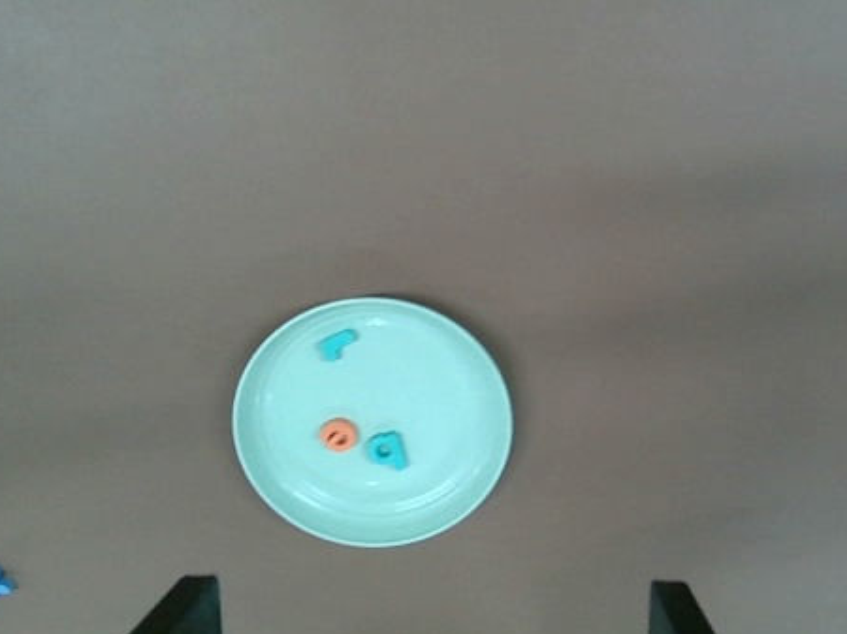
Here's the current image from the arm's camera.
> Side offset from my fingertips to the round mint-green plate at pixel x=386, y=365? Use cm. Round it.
6 cm to the left
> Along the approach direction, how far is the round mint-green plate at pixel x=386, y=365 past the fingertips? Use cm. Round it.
roughly 37 cm
